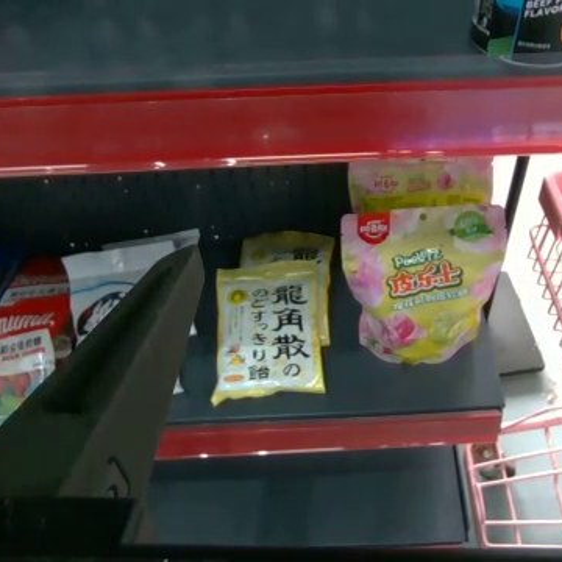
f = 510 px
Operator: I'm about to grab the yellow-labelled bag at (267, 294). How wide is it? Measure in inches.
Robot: 4.8 in
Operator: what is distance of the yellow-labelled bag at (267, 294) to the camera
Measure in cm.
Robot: 65.2 cm
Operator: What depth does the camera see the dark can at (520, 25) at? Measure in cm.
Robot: 25.2 cm
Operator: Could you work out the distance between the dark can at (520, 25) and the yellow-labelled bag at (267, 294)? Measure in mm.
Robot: 466 mm
